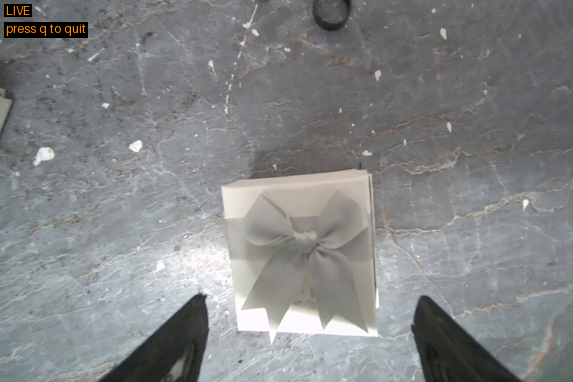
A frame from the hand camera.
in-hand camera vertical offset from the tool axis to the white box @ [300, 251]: 8 millimeters up.
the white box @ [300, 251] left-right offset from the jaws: 8 millimeters left.
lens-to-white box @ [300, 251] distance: 108 millimeters.
